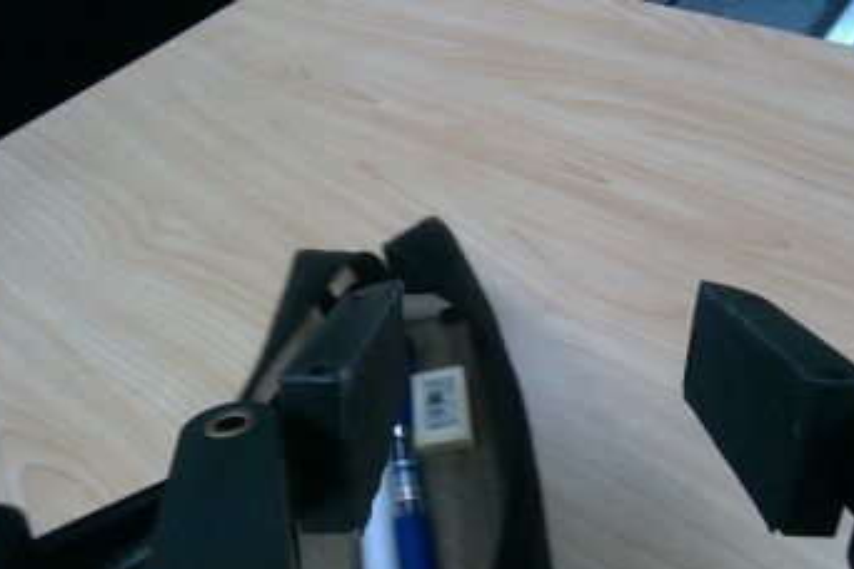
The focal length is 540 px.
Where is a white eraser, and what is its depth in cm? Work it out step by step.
Position in the image: (443, 408)
Edges: (436, 370), (444, 449)
Apparent size = sqrt((444 - 436)**2 + (449 - 370)**2) = 79 px
Physical size ~ 3.5 cm
Distance = focal length * physical size / apparent size = 540 * 3.5 / 79 = 23.9 cm
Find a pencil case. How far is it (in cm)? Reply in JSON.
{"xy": [473, 310], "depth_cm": 17.6}
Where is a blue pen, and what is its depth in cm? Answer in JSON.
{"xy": [410, 500], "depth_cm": 20.2}
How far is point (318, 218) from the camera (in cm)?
31.3
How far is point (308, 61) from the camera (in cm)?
41.8
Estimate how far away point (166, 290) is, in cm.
29.3
